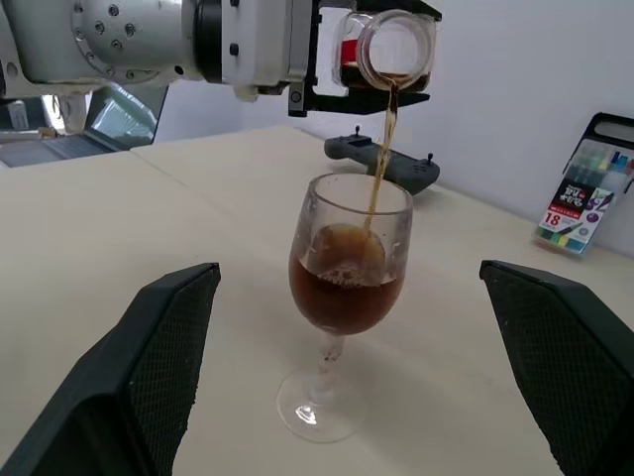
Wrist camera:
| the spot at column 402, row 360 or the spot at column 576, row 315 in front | spot at column 576, row 315 |
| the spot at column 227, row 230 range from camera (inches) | 20 |
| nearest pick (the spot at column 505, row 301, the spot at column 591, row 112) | spot at column 505, row 301 |
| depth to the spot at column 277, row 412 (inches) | 11 |
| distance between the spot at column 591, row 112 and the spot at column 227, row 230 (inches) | 22 |
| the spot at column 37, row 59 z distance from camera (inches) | 9 |
